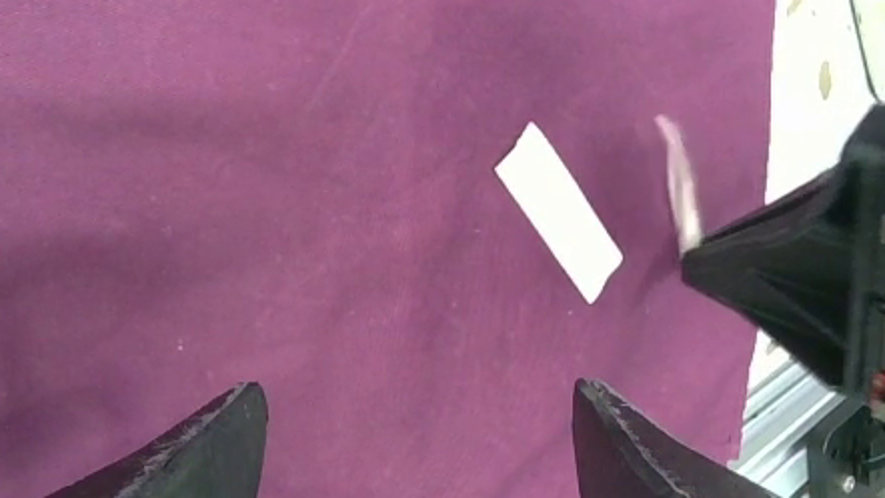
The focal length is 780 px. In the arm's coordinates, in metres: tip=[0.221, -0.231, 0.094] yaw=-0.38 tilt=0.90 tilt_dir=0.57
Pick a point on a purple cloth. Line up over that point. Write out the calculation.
Purple cloth: at (181, 57)
Where the gripper would land: (256, 316)
Error right in the picture ≈ -0.017 m
Error up in the picture ≈ 0.067 m
Picture right, in the arm's axes = (cos(yaw), sin(yaw)) = (cos(-0.38), sin(-0.38)) = (0.929, -0.371)
Picture up, in the arm's axes = (-sin(yaw), cos(yaw)) = (0.371, 0.929)
Move = error right × picture right + error up × picture up = -0.017 × (0.929, -0.371) + 0.067 × (0.371, 0.929) = (0.009, 0.069) m
Target = tip + move = (0.221, -0.231) + (0.009, 0.069) = (0.230, -0.162) m
Distance to move = √(0.009² + 0.069²) = 0.070 m
Lined up to begin with (within 0.02 m)? 0.070 ≥ 0.02, so no
